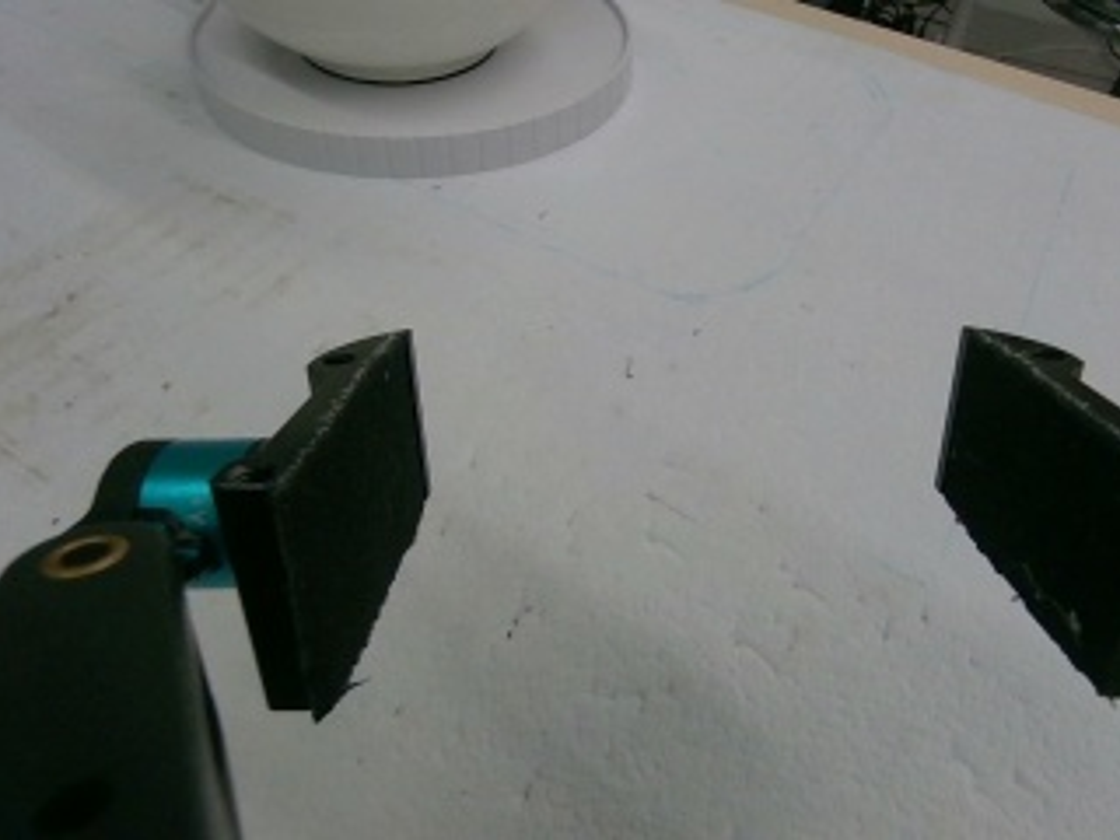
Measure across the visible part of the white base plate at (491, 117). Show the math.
Physical span ≈ 14.7 cm
Edge pixels: (205, 92), (625, 88)
Span in the image = √((625 − 205)² + (92 − 88)²) = 420 px
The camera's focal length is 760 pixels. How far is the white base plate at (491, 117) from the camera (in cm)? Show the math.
Depth = focal length × physical span / span in the image = 760 × 14.7 / 420 = 26.6 cm
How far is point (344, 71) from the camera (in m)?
0.262
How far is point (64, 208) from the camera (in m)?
0.233
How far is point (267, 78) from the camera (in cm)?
26.5
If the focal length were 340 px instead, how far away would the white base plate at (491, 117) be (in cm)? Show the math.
Depth = focal length × physical span / span in the image = 340 × 14.7 / 420 = 11.9 cm
